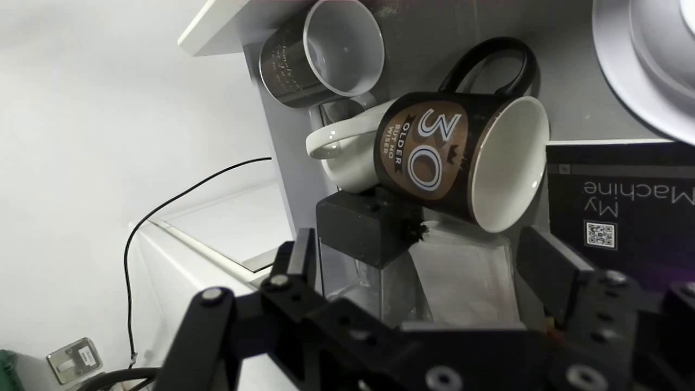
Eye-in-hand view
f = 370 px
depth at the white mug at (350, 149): 33.6 cm
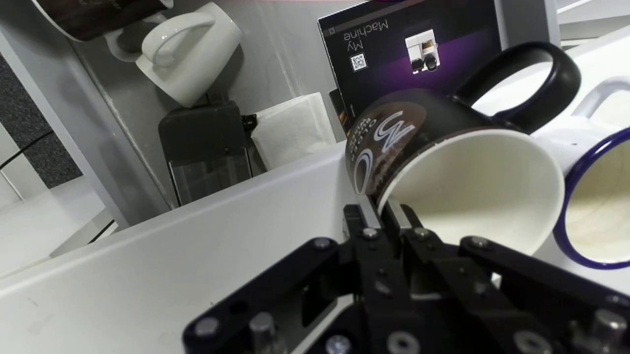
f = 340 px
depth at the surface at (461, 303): 8.3 cm
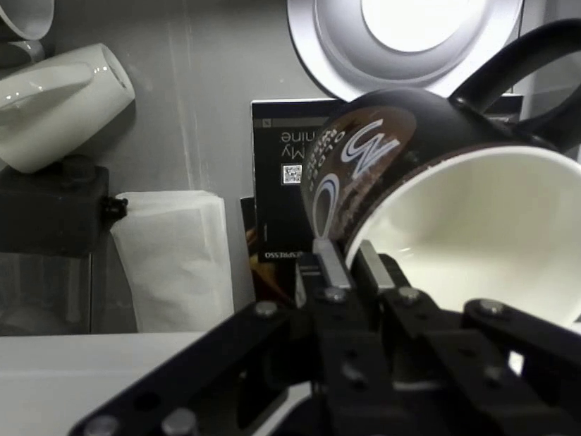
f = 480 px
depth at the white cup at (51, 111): 32.8 cm
